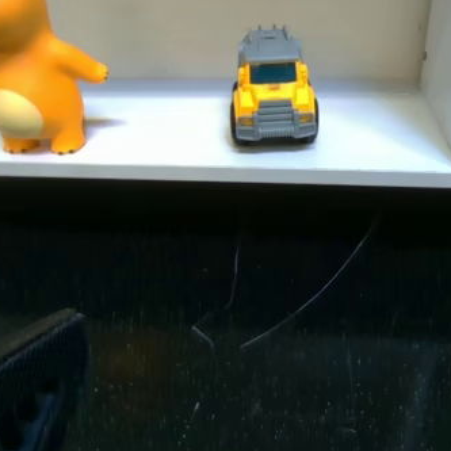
To pick up the yellow toy truck seen at (274, 106), how wide is it across? No need to be exact. Answer: The breadth of the yellow toy truck seen at (274, 106) is about 6 centimeters.
depth from camera for the yellow toy truck seen at (274, 106)
No need to be exact. Answer: The distance between the lens and the yellow toy truck seen at (274, 106) is 30 centimeters.
